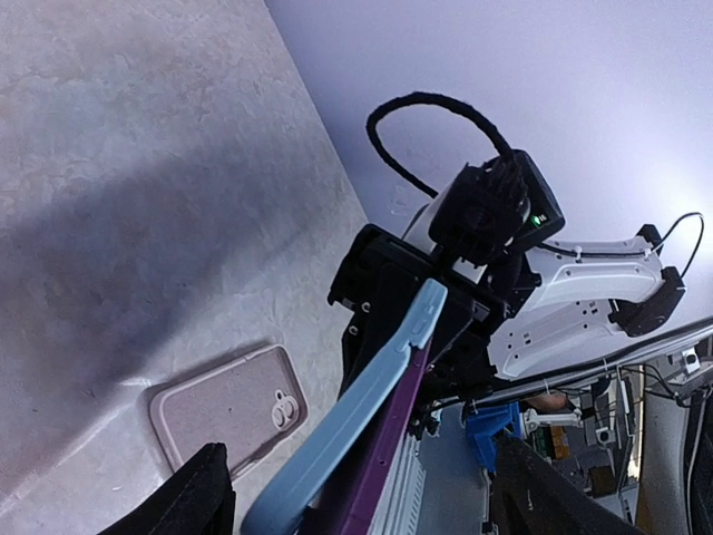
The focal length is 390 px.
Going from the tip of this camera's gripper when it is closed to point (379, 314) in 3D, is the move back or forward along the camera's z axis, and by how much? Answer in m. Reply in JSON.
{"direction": "forward", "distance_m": 0.104}

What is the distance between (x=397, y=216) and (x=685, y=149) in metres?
0.589

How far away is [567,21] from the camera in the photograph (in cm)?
51.2

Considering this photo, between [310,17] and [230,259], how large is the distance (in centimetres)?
52.4

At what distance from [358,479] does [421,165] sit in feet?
2.078

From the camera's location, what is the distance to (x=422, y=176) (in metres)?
0.682

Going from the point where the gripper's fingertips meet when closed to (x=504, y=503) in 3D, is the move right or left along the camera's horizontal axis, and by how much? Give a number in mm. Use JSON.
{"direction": "right", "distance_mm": 37}

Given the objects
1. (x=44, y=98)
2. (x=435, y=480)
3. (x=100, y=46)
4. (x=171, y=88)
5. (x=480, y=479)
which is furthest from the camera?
(x=480, y=479)

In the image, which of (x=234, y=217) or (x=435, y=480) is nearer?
(x=234, y=217)

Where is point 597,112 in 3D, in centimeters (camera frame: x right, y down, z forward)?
(41.9, -27.3, 56.2)

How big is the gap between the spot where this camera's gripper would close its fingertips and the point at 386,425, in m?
0.022

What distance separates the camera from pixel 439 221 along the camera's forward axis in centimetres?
18.5

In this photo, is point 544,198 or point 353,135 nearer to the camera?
point 544,198

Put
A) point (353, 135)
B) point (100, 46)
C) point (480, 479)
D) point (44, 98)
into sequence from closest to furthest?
point (44, 98) → point (100, 46) → point (353, 135) → point (480, 479)

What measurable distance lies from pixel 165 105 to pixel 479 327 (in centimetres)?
30.3

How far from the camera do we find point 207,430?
23.4cm

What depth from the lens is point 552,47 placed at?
539 millimetres

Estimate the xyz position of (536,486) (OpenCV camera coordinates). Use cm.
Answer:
(3.8, 4.7, 6.9)

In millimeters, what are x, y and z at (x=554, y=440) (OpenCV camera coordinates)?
(1987, 1742, 3382)

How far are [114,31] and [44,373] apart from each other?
0.273 meters

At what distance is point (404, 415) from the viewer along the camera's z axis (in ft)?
0.403

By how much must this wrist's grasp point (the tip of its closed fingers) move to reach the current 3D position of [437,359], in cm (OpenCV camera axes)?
(4.0, -0.3, 10.6)

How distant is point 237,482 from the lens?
9.55 inches

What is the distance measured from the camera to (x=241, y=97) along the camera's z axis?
411mm

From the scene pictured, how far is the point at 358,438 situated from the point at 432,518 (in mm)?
541

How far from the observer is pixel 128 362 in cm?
20.2

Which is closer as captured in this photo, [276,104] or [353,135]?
[276,104]
